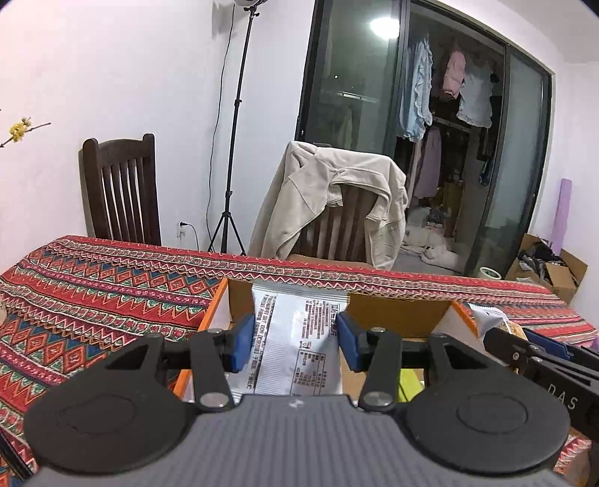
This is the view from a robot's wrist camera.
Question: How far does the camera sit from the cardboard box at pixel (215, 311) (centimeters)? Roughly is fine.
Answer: 29 centimeters

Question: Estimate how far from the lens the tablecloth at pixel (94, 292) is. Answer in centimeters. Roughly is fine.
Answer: 35 centimeters

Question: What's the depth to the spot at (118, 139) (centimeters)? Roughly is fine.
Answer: 68 centimeters

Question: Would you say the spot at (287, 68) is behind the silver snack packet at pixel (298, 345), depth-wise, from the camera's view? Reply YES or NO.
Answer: YES

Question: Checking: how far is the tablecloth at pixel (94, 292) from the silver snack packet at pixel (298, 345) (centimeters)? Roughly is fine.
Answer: 39 centimeters

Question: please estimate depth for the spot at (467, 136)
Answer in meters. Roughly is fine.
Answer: 3.08 meters

